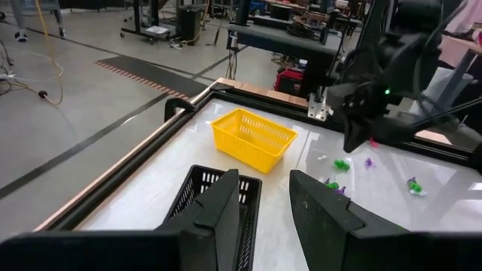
Q: Considering only straight-line distance, is the yellow basket at (x=265, y=134) more than 20 cm from the gripper's fingertips?
A: Yes
Q: how far and which way, in camera directions (left/right, up/down, forward/back), is the black basket at (x=203, y=175) from the yellow basket at (x=265, y=134)?
A: Left: 11.1 cm, down: 6.7 cm and back: 16.1 cm
